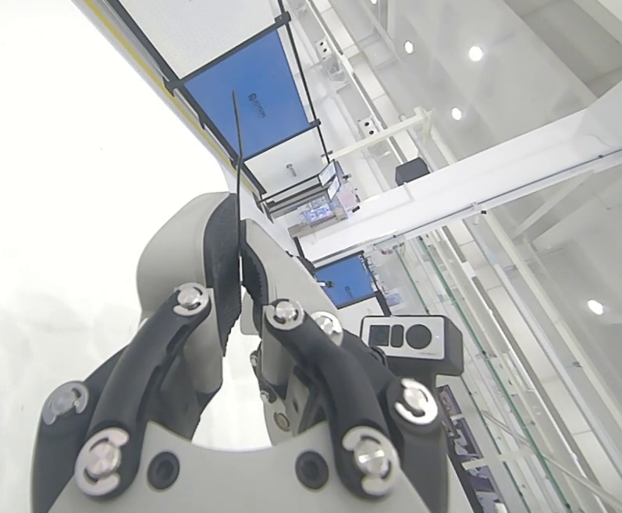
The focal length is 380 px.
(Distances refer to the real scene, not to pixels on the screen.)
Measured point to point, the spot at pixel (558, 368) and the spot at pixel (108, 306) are 5.52 m apart.
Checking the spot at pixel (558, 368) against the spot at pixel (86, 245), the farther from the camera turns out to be the spot at pixel (558, 368).
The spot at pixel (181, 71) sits 2.34 m from the camera.
